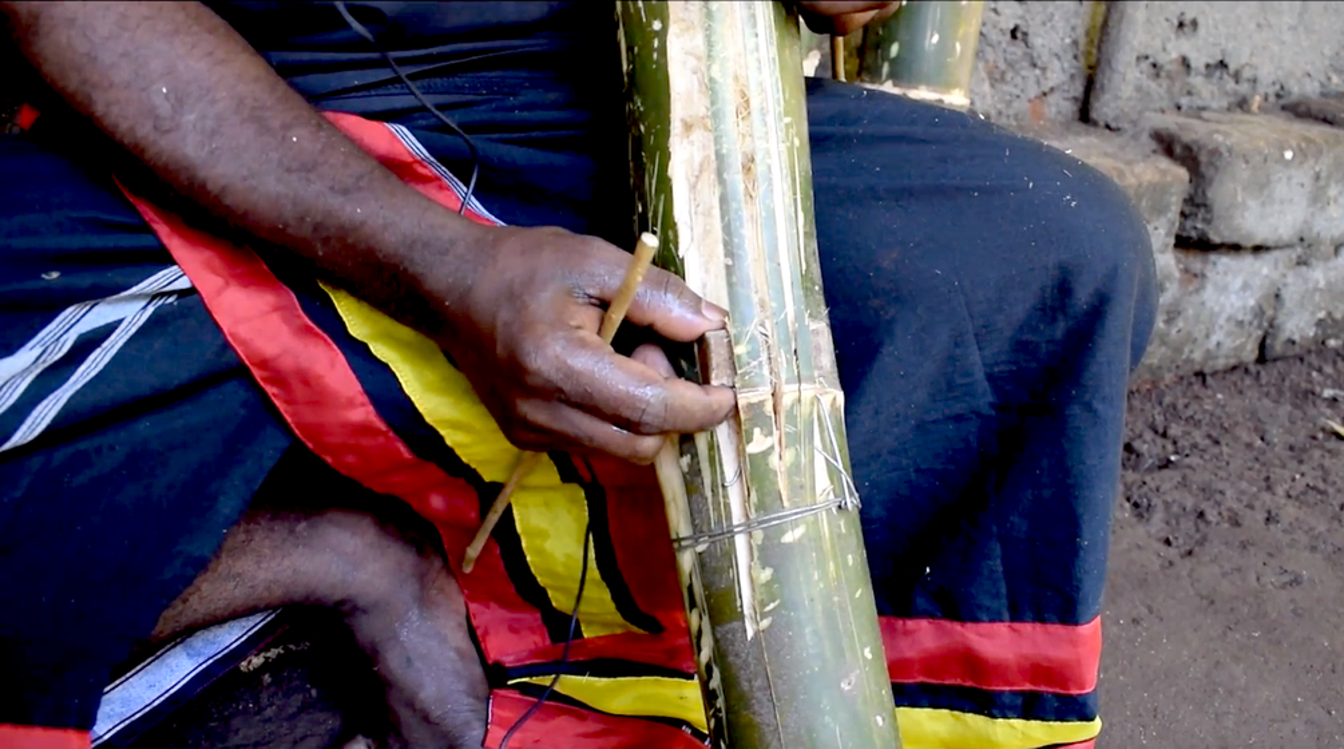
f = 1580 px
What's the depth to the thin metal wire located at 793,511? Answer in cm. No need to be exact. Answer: 78cm
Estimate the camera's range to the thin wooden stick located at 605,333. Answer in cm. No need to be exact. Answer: 77cm
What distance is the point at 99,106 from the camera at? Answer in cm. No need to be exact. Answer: 78cm
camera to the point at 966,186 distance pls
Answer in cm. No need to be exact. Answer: 89cm
